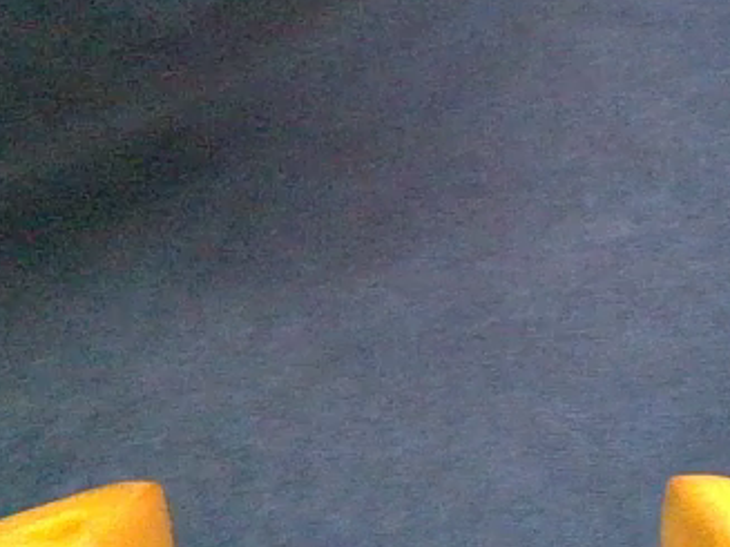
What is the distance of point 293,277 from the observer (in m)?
0.157

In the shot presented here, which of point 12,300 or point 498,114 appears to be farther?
point 498,114

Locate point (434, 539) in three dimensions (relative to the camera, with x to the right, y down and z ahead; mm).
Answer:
(13, 49, 164)

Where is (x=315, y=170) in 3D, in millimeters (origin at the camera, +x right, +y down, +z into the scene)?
(-9, -19, 157)

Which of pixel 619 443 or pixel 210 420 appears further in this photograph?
pixel 619 443

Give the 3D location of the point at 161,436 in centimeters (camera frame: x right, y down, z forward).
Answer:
(-3.4, 2.7, 15.0)

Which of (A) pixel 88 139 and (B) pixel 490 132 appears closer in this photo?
(A) pixel 88 139

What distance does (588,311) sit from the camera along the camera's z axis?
175mm

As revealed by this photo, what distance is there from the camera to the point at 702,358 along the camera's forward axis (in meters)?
0.184

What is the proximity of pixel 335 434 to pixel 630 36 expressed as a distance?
10.1cm

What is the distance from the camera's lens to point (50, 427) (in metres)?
0.144

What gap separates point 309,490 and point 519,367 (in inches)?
1.82

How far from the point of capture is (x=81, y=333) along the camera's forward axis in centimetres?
14.6

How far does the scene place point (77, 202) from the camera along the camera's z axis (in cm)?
14.5

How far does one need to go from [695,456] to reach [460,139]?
83 mm

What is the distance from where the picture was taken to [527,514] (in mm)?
170

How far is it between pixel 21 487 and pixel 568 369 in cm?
10.1

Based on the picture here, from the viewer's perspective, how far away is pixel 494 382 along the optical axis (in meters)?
0.169

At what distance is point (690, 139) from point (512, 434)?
0.243 ft

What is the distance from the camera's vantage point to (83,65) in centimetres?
14.4

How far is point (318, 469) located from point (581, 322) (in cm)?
6.0
